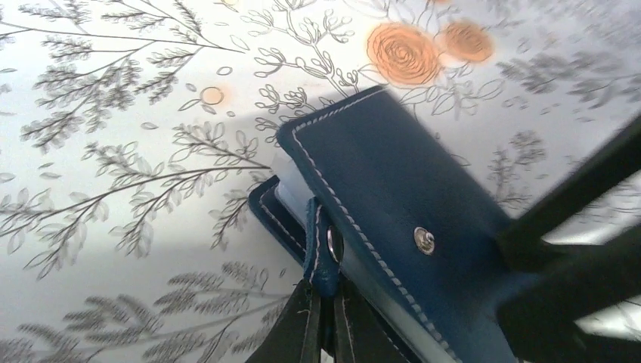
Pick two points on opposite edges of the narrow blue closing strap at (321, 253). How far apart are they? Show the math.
Real span ≈ 2.3 cm
Edges: (321, 205), (321, 296)
Span in the image = 296 - 205 = 91 px
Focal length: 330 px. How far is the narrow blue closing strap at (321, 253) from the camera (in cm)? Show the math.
Depth = focal length * real span / span in the image = 330 * 2.3 / 91 = 8.3 cm
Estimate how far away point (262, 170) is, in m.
0.13
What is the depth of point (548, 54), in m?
0.18
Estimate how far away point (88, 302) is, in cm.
10.6
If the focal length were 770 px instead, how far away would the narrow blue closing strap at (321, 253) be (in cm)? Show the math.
Depth = focal length * real span / span in the image = 770 * 2.3 / 91 = 19.5 cm
